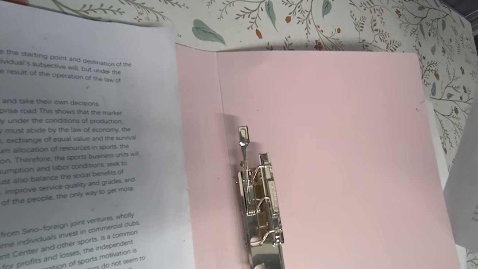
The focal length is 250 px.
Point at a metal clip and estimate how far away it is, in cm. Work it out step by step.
Pixel: (255, 180)
Edge pixels: (243, 212), (278, 207)
Span in the image = sqrt((278 - 243)^2 + (212 - 207)^2) = 35 px
Real span: about 2.9 cm
Depth = focal length * real span / span in the image = 250 * 2.9 / 35 = 20.7 cm
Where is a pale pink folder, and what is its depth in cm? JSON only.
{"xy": [331, 111], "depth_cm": 25.6}
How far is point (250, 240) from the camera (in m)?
0.200
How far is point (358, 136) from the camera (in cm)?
25.9
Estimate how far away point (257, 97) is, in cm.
23.2
